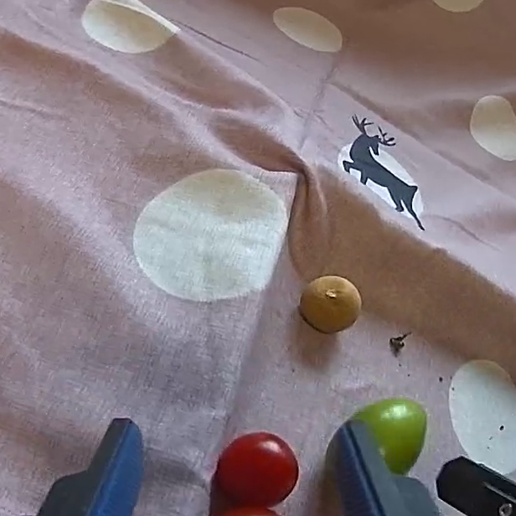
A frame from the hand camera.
**Question:** Is the left half of the image free of the part of the pink spotted cloth located at (x=38, y=185)?
**Answer:** no

**Question:** Suppose the green fruit located at (x=397, y=423) moved straight down the image without any sideways drift. Would it end up in the right half of the frame?
**Answer:** yes

